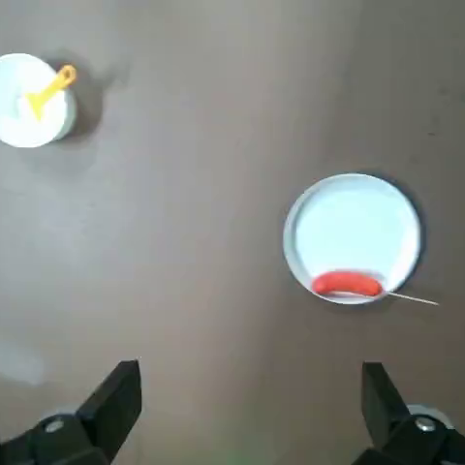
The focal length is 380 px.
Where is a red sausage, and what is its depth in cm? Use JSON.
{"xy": [334, 281], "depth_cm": 51.9}
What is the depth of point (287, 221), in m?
0.52
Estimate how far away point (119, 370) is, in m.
0.13
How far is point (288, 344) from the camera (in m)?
0.57
